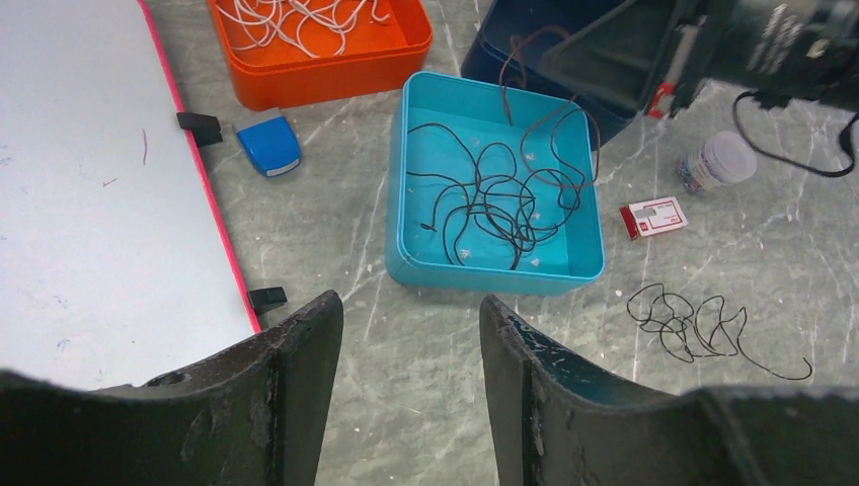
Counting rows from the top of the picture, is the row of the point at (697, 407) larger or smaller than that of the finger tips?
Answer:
larger
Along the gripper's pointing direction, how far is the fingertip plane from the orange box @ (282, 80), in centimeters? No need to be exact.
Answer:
26 centimeters
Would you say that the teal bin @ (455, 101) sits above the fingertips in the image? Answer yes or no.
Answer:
yes
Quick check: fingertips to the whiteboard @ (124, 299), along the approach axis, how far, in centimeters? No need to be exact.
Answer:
5 centimeters
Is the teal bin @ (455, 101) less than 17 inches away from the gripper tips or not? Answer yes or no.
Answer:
yes
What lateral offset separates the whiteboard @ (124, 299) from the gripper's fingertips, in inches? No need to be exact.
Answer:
left 7 inches
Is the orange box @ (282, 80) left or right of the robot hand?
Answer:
left
